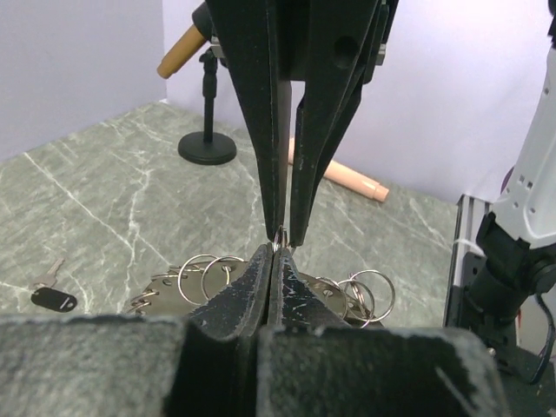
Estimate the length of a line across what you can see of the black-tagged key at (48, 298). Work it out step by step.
Real span: about 5.0 cm
Edges: (33, 293), (75, 307)
Span in the image = sqrt((75 - 33)^2 + (307 - 293)^2) = 44 px
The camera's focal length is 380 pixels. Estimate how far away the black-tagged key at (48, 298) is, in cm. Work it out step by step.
Distance = focal length * real span / span in the image = 380 * 5.0 / 44 = 43.2 cm
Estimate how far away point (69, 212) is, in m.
0.528
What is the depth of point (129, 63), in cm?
76.9
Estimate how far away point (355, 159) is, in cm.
78.9
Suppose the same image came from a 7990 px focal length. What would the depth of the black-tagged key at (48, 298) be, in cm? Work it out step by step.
Distance = focal length * real span / span in the image = 7990 * 5.0 / 44 = 908.0 cm
